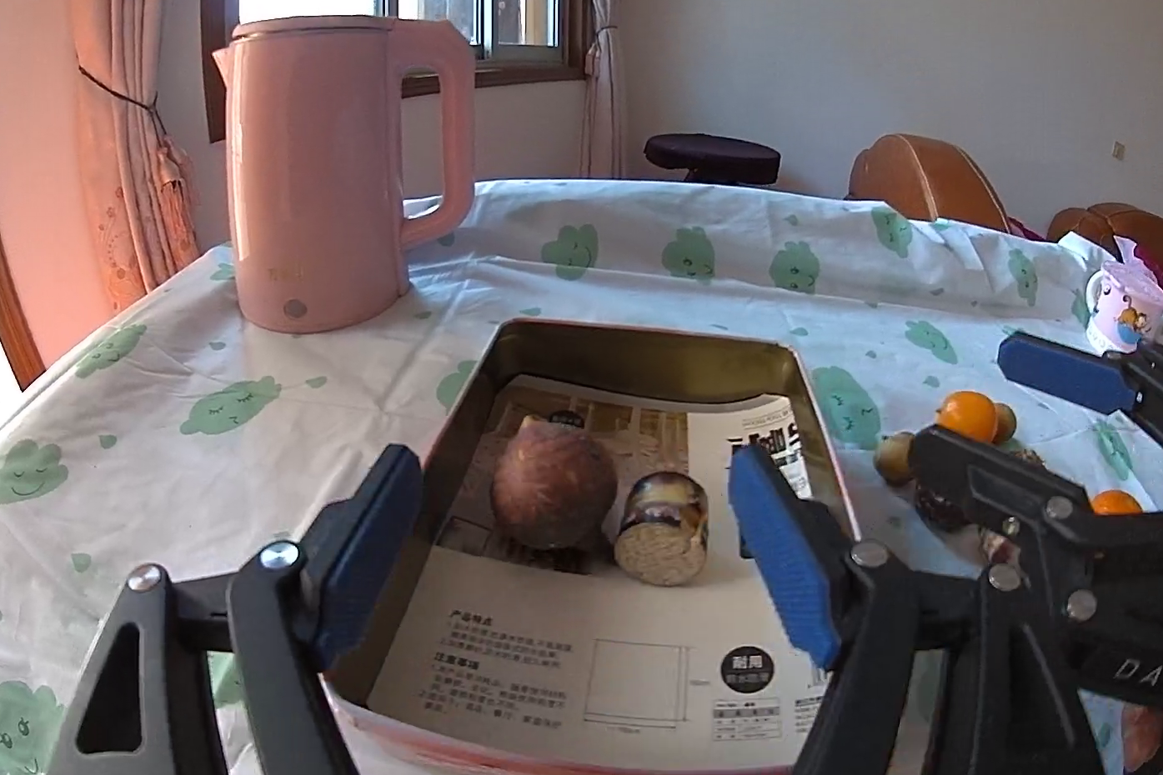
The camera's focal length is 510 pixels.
**Please give distance of the brown round fruit at (553,487) from the tall pink kettle at (321,232).**
approx. 9.6 inches

**Check whether the width of the brown round fruit at (553,487) is under 4 inches. (yes/no)**
yes

**What is the distance between the camera and the brown round fruit at (553,487)?**
approx. 6.3 inches

